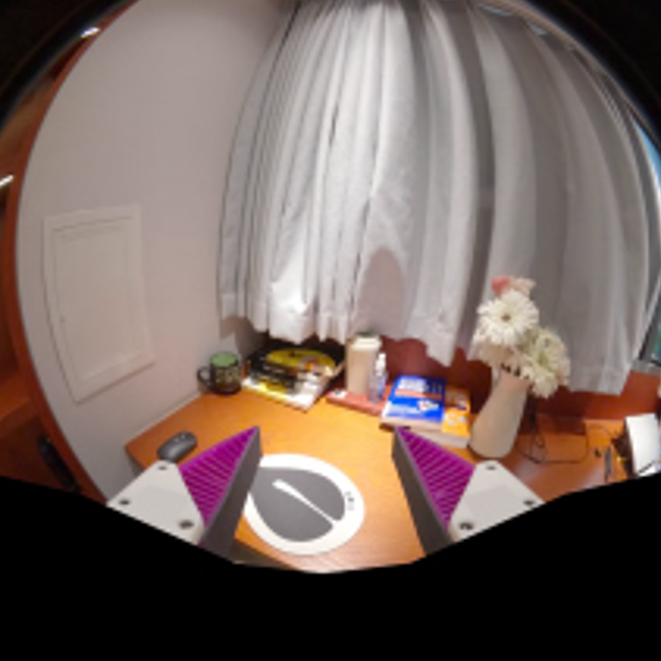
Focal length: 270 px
<question>Camera-to-wooden desk at pixel (349, 437) range? [mm] Reply in plain English.</question>
<answer>From the viewpoint of this photo, the wooden desk at pixel (349, 437) is 605 mm away.</answer>
<question>How much further from the lens than the point at (161, 202) is the green cup at pixel (220, 371)? [mm] Reply in plain English.</question>
<answer>Taking the point at (161, 202) as the reference, the green cup at pixel (220, 371) is farther away by 216 mm.</answer>
<question>Give me the range from the camera to the point at (380, 108). [mm] Reply in plain English.</question>
<answer>The estimated depth of the point at (380, 108) from the camera is 454 mm.</answer>
